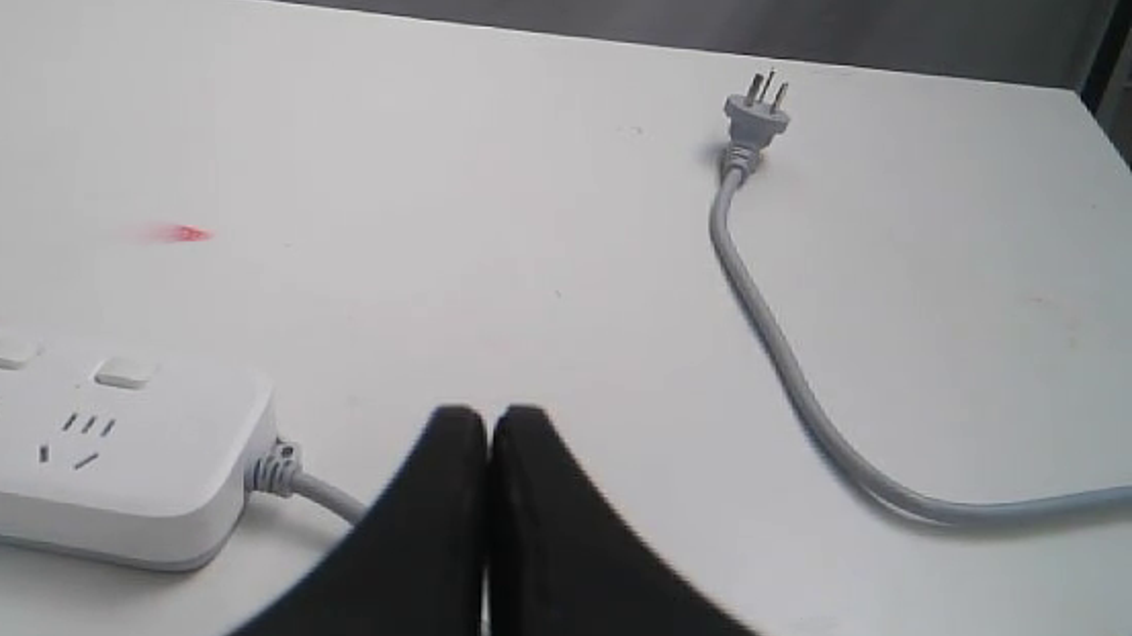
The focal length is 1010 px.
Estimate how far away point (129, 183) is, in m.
0.493
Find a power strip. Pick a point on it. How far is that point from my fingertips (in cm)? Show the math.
Where the fingertips would meet: pixel (487, 531), depth ~ 12.0 cm
Power strip: pixel (70, 444), depth ~ 30.4 cm
Ahead = object depth - fingertip depth = 30.4 - 12.0 = 18.4 cm
Right of the fingertips ~ -12.3 cm
Down from the fingertips ~ 2.5 cm
Straight-line distance = sqrt(ahead**2 + right**2 + down**2) = sqrt(18.4**2 + (-12.3)**2 + 2.5**2) = 22.3 cm
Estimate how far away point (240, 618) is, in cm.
29.8
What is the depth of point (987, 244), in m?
0.491
